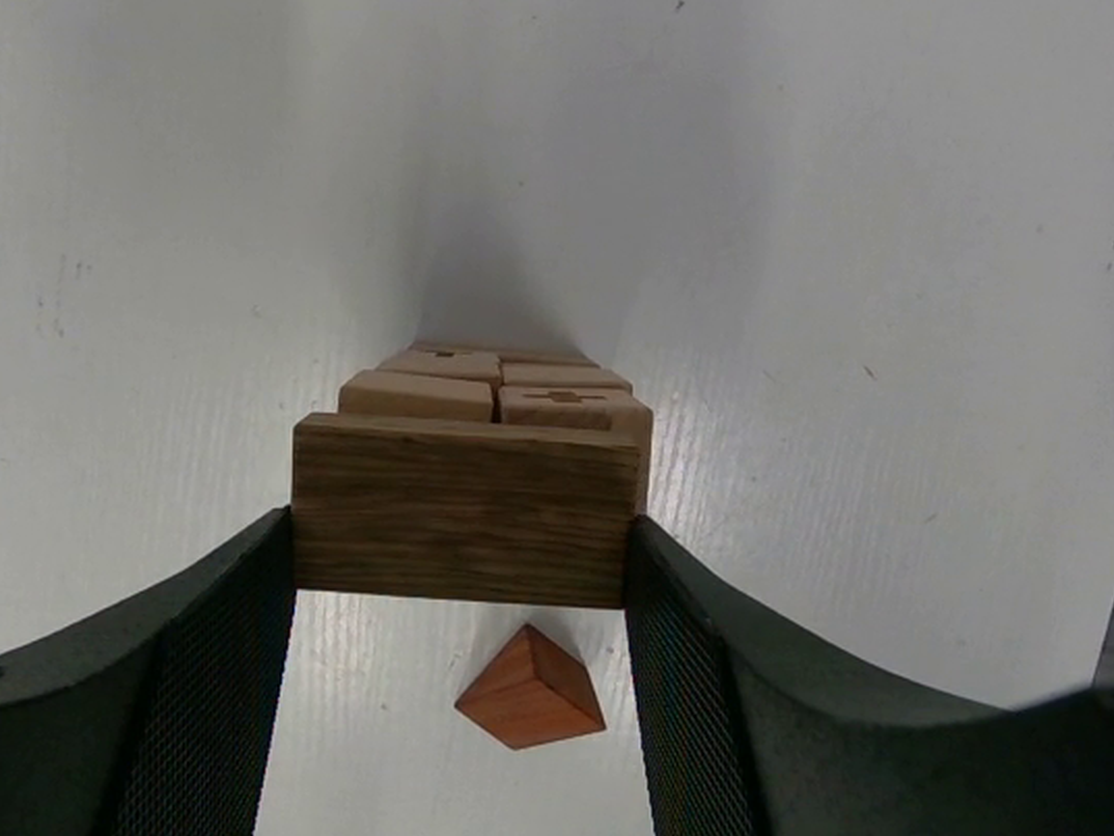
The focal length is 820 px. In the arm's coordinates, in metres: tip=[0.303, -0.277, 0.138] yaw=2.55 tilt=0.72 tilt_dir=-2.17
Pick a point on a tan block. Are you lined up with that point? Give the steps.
Tan block: pixel (378, 393)
Where the gripper would land, going straight down: (460, 526)
Error right in the image ≈ -0.016 m
Error up in the image ≈ 0.024 m
Image right, in the arm's axes = (cos(yaw), sin(yaw)) = (cos(2.55), sin(2.55)) = (-0.830, 0.558)
Image up, in the arm's axes = (-sin(yaw), cos(yaw)) = (-0.558, -0.830)
Move = error right × image right + error up × image up = -0.016 × (-0.830, 0.558) + 0.024 × (-0.558, -0.830) = (0.000, -0.029) m
New position = tip + move = (0.303, -0.277) + (0.000, -0.029) = (0.303, -0.306) m
Distance to move = √(0.000² + (-0.029)²) = 0.029 m
Lined up (within 0.02 m)? 0.029 ≥ 0.02, so no
